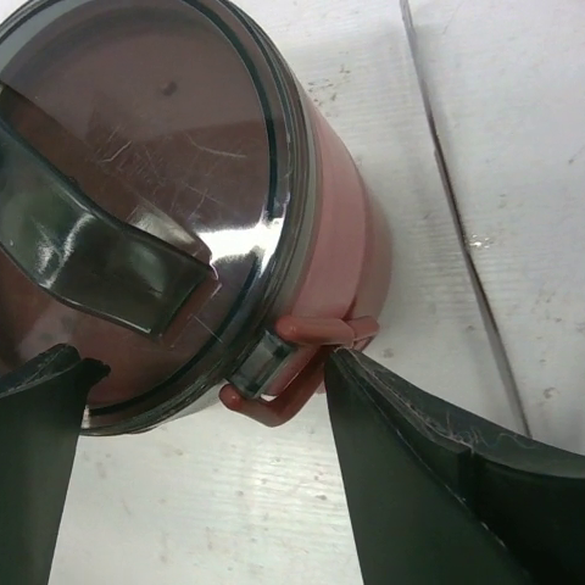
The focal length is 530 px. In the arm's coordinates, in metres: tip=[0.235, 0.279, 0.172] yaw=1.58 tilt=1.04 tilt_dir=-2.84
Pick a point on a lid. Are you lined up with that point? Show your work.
Lid: at (115, 243)
Spot straight below the gripper: (206, 356)
Offset right in the image ≈ -0.005 m
Offset up in the image ≈ 0.026 m
Image right, in the arm's axes = (cos(yaw), sin(yaw)) = (cos(1.58), sin(1.58)) = (-0.009, 1.000)
Image up, in the arm's axes = (-sin(yaw), cos(yaw)) = (-1.000, -0.009)
Move = offset right × image right + offset up × image up = -0.005 × (-0.009, 1.000) + 0.026 × (-1.000, -0.009) = (-0.026, -0.005) m
Target = tip + move = (0.235, 0.279) + (-0.026, -0.005) = (0.209, 0.274) m
Distance to move = √((-0.026)² + (-0.005)²) = 0.026 m
Lined up (within 0.02 m)? 0.026 ≥ 0.02, so no
